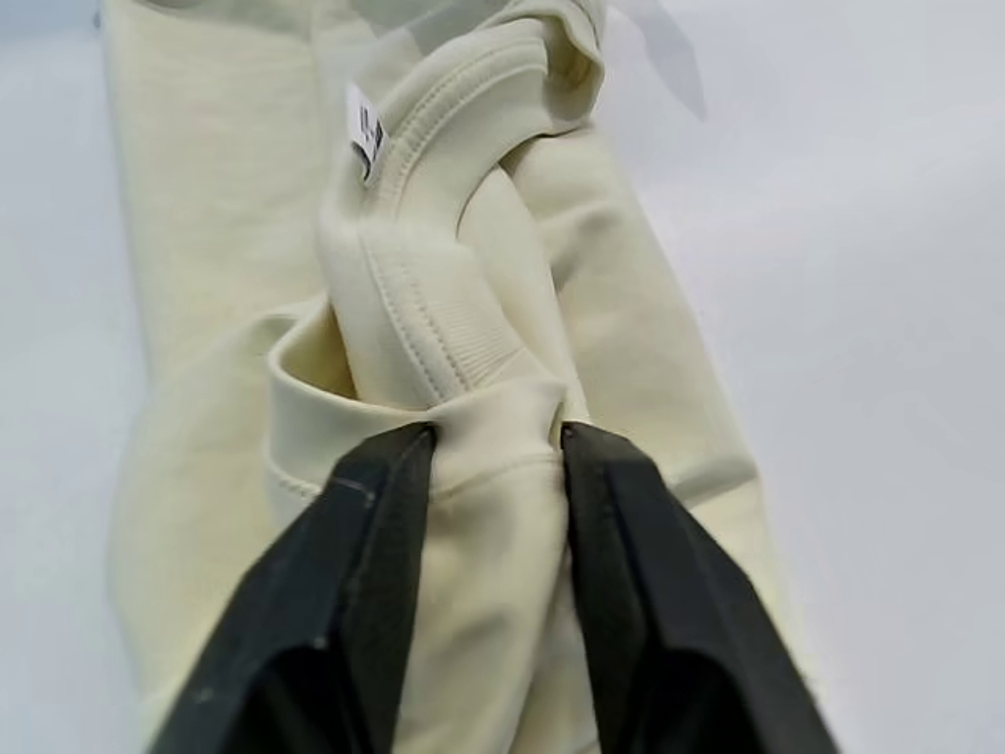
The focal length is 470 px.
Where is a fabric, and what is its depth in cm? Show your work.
Location: (504, 302)
Opposite edges: (158, 379), (711, 372)
Span in the image = √((711 - 158)² + (379 - 372)²) = 553 px
Physical span ≈ 14.3 cm
Distance = focal length × physical span / span in the image = 470 × 14.3 / 553 = 12.2 cm
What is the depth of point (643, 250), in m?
0.136
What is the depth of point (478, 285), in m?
0.112
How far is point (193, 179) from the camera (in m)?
0.148
